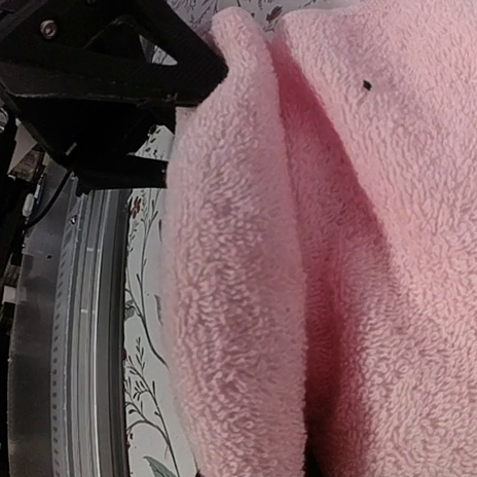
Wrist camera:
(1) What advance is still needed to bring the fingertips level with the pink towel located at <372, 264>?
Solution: The pink towel located at <372, 264> is 1.5 centimetres ahead.
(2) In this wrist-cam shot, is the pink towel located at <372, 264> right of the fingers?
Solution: Yes.
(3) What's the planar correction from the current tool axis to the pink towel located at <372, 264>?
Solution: The sideways and vertical offset from the gripper's axis to the pink towel located at <372, 264> is 3.0 centimetres right and 4.5 centimetres up.
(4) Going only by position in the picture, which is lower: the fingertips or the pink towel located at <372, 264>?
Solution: The fingertips are lower in the picture.
